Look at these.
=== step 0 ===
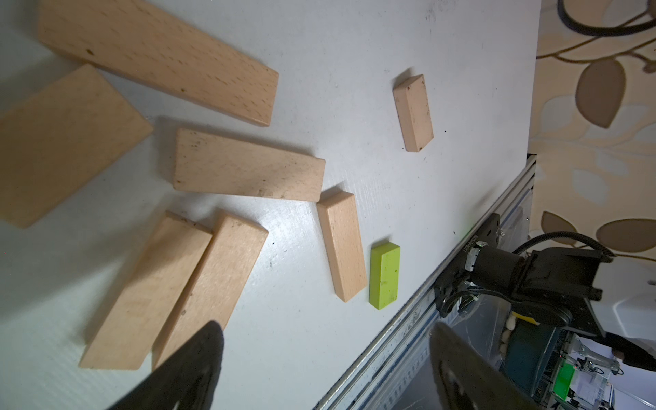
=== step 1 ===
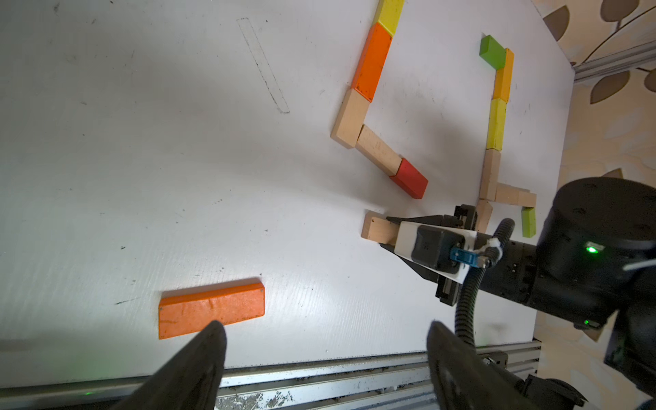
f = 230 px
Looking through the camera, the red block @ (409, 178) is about 0.318m away.
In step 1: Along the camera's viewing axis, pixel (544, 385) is 0.379m out.
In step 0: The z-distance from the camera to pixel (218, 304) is 0.136m.
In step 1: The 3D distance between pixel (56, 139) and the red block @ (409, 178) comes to 0.346m.
